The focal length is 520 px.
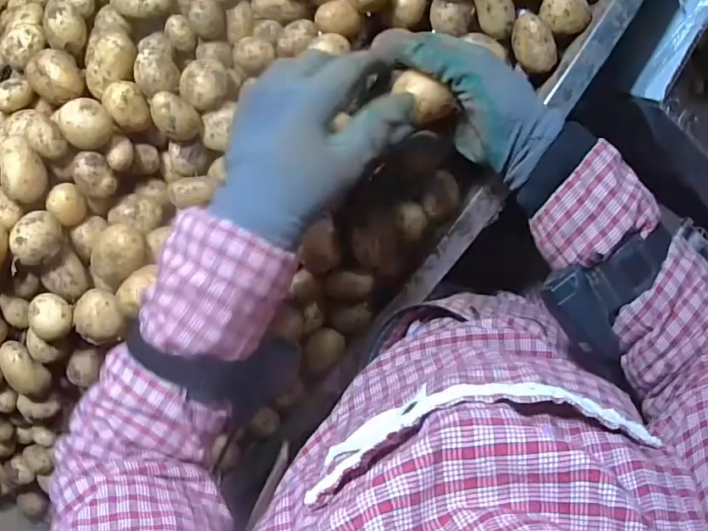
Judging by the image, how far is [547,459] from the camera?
0.18 meters

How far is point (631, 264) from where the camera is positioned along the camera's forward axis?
0.33 meters

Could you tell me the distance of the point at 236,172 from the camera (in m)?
0.34

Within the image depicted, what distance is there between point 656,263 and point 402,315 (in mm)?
240

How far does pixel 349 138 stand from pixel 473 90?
0.332 feet

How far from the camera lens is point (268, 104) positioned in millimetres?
326

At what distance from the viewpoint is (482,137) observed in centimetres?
37.3

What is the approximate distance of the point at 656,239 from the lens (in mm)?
331

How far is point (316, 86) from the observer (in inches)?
12.79

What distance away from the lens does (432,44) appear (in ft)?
1.19

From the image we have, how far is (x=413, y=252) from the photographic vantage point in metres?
0.51

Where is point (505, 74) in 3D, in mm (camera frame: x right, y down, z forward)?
(116, -139, 354)

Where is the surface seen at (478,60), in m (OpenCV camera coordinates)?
(0.097, -0.149, 0.358)

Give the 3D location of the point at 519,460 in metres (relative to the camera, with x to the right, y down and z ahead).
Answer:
(0.068, 0.074, 0.189)

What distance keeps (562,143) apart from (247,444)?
0.49m
